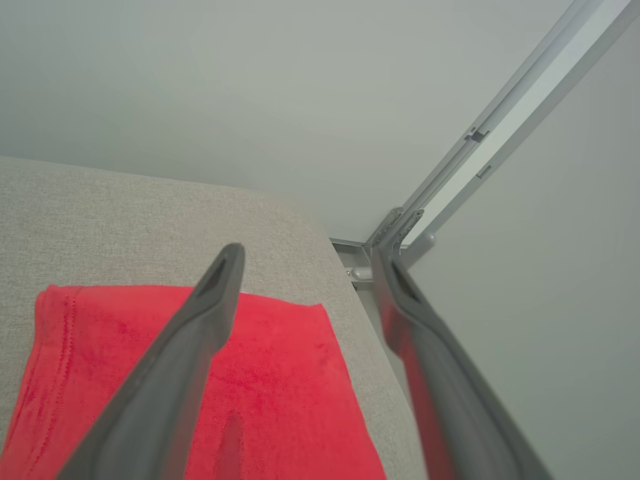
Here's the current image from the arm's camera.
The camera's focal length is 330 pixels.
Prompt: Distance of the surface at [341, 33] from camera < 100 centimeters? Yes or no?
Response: yes

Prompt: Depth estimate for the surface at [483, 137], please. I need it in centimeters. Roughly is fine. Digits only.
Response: 80

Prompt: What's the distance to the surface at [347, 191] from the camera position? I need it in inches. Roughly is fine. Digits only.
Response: 33

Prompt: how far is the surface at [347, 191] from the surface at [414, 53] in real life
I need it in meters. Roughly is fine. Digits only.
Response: 0.34

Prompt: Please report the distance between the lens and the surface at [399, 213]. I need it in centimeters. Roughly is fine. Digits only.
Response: 94

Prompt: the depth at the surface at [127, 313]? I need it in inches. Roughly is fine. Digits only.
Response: 8

